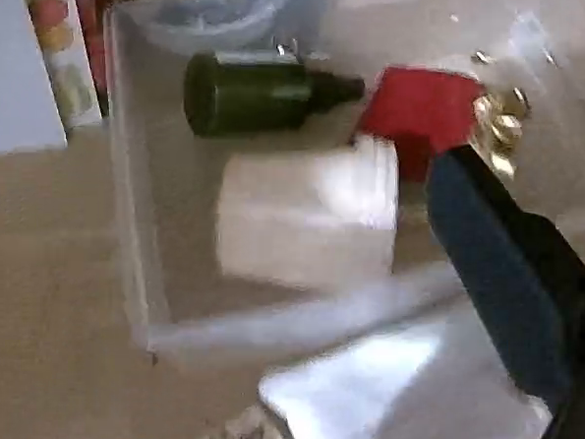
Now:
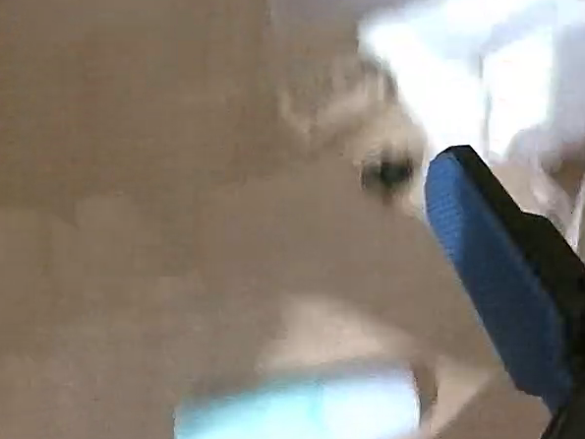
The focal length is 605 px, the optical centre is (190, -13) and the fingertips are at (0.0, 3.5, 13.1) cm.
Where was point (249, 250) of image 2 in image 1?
out of view
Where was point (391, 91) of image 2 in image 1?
out of view
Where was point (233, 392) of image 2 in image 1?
out of view
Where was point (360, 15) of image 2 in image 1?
[262, 372]
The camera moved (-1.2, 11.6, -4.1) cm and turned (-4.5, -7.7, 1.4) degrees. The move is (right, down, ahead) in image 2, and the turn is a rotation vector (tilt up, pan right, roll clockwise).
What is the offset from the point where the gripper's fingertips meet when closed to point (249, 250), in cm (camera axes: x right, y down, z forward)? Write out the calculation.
In image 1: out of view, so can't triangulate
Depth by eye ≈ 19.6 cm
Right of the camera ≈ 2.1 cm
Down from the camera ≈ 9.2 cm
Offset = (right, down, depth) - fingertips = (2.1, 9.2, 19.6) - (0.0, 3.5, 13.1) = (2.1, 5.7, 6.5) cm
Between the fingers? no
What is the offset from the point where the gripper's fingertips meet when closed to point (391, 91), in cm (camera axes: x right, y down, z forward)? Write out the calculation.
In image 1: out of view, so can't triangulate
Depth by eye ≈ 22.5 cm
Right of the camera ≈ 7.9 cm
Down from the camera ≈ 4.0 cm
Offset = (right, down, depth) - fingertips = (7.9, 4.0, 22.5) - (0.0, 3.5, 13.1) = (7.9, 0.5, 9.4) cm
Between the fingers? no
